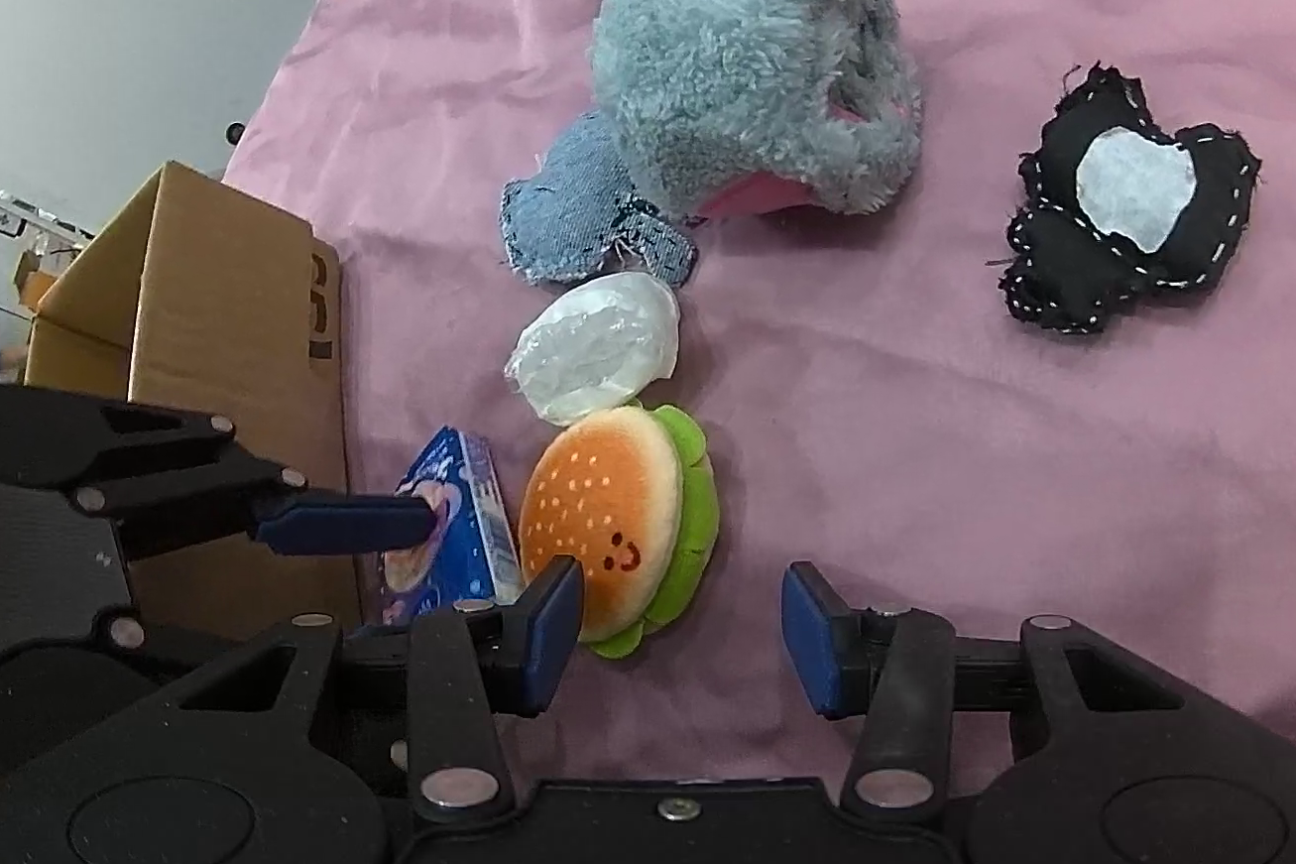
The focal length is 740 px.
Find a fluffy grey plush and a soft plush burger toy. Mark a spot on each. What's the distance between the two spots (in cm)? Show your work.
Fluffy grey plush: at (748, 17), depth ≈ 13.3 cm
Soft plush burger toy: at (621, 496), depth ≈ 17.1 cm
Gap across the image ≈ 10.2 cm
Depth gap = 17.1 - 13.3 = 3.8 cm
Straight-line distance = sqrt(gap across the image^2 + depth gap^2) = sqrt(10.2^2 + 3.8^2) = 10.9 cm
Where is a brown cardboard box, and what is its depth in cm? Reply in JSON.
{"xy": [202, 299], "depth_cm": 22.3}
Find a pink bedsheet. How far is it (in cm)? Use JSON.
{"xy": [1228, 483], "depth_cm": 13.0}
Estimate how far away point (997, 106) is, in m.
0.18
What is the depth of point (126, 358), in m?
0.32
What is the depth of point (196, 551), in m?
0.19
